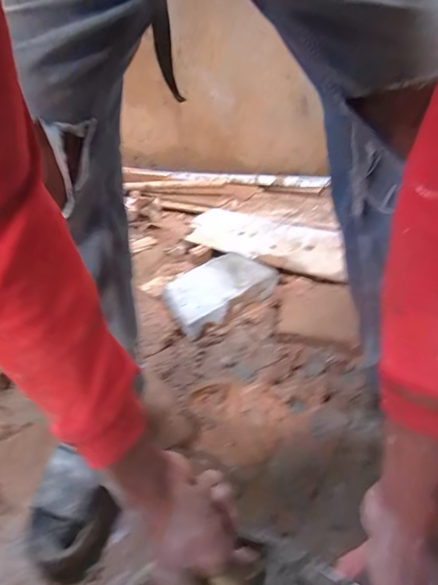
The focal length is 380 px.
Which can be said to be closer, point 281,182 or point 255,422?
point 255,422

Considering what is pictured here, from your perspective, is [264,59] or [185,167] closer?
[264,59]

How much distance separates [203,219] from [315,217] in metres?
0.431

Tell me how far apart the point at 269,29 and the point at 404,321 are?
172.7cm

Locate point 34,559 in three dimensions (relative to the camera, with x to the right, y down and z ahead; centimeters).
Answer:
(-27.7, 40.0, 56.9)

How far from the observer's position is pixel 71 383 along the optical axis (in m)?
0.281

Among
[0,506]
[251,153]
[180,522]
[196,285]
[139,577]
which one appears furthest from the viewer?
[251,153]

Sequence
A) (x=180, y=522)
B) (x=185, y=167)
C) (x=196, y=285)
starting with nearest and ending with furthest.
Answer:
1. (x=180, y=522)
2. (x=196, y=285)
3. (x=185, y=167)

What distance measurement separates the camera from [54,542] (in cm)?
53.9

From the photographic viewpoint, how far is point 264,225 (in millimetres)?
1387

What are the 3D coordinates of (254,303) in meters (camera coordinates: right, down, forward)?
(0.097, 0.031, 1.050)

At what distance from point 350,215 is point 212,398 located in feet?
1.585

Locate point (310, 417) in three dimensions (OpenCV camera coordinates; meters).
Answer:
(0.179, 0.244, 0.741)

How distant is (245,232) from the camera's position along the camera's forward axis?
1.347 m

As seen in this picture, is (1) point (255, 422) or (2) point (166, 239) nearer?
(1) point (255, 422)

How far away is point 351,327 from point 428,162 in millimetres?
669

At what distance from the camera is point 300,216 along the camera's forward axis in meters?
1.408

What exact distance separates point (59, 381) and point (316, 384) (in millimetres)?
633

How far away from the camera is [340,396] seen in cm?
78.0

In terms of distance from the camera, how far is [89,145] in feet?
1.520

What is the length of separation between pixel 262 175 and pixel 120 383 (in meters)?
1.546

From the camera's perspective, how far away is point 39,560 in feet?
1.828

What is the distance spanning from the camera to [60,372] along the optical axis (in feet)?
0.906
